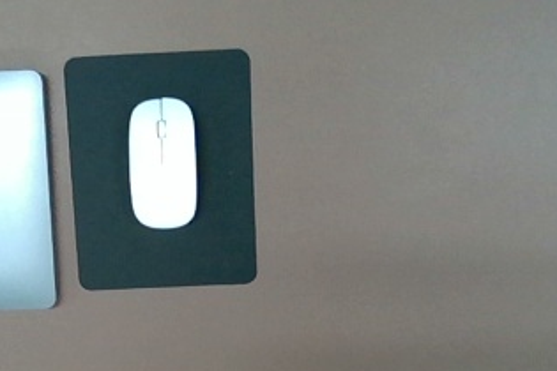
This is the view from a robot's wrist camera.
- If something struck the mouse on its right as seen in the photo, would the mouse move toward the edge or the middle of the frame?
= the edge
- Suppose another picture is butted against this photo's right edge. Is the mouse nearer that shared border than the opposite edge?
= no
